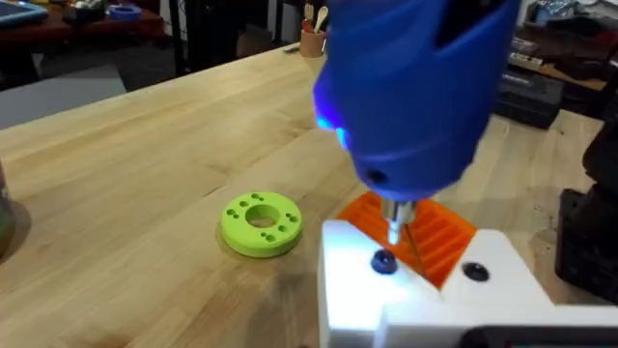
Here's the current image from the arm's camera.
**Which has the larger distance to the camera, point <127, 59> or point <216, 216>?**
point <127, 59>

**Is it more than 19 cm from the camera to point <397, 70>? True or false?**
False.

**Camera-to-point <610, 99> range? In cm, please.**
122.3

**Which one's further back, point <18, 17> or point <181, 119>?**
point <18, 17>

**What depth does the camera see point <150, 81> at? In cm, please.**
205.7

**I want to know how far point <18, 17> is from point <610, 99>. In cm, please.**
182.5

